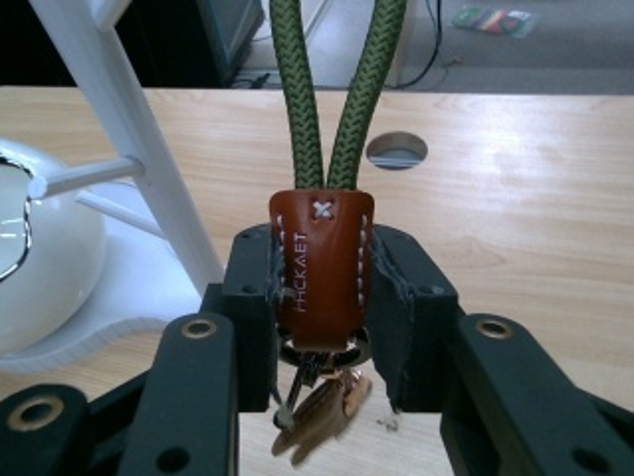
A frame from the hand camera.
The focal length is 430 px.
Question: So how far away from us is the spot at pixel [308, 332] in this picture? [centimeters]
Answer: 8.9

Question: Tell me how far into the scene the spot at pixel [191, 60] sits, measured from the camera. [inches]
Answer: 53.8

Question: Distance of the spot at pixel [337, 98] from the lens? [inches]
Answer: 16.3

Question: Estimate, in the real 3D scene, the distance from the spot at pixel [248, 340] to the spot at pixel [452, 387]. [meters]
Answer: 0.036

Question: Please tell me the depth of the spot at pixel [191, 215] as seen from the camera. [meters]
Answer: 0.199

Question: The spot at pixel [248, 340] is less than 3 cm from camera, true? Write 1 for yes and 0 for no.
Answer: 0

